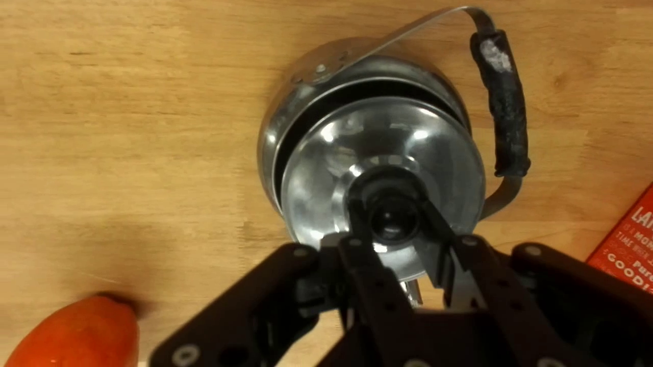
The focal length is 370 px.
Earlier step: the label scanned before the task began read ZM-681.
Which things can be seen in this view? Kettle, lid, black gripper, orange-red object, red package, wooden table
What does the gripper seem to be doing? Moving a lid on or off
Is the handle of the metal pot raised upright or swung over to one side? Swung over to one side
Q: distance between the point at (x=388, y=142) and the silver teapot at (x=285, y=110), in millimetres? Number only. 50
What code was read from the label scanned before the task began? The label read ZM-681.
